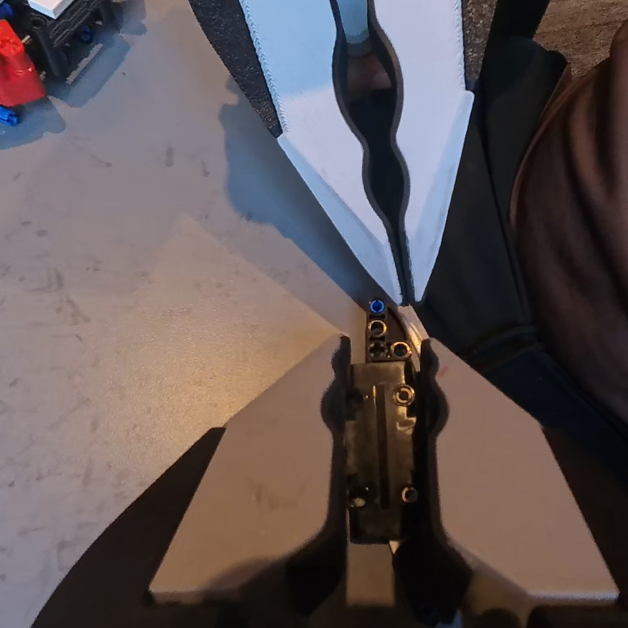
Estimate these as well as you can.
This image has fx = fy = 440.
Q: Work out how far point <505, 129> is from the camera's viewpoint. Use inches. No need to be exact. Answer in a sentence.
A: Point <505, 129> appears at a camera distance of 13 in.
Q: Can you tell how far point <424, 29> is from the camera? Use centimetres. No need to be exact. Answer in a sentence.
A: From the lens, point <424, 29> is about 14 cm away.
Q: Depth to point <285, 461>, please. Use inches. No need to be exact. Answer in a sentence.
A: The z-distance from the camera to point <285, 461> is 3 in.
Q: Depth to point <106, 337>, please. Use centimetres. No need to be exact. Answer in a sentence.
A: Relative to the camera, point <106, 337> sits at a depth of 16 cm.
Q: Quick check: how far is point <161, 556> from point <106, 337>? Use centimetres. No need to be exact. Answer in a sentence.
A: Going straight from point <161, 556> to point <106, 337> covers 10 cm.
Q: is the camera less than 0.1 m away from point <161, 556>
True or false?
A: True.
